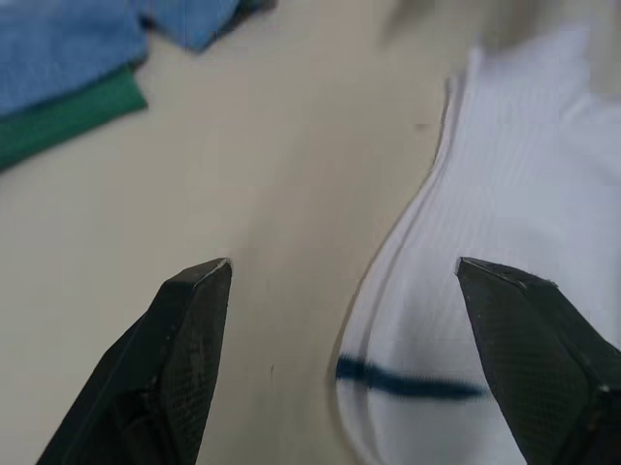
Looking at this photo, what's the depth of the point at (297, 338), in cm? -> Roughly 15 centimeters
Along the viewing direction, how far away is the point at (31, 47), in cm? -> Roughly 20 centimeters
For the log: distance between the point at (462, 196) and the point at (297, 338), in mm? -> Roughly 103 millimeters
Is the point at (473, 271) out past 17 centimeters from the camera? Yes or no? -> No
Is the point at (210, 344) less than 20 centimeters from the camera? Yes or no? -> Yes
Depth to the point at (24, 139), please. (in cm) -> Roughly 18 centimeters
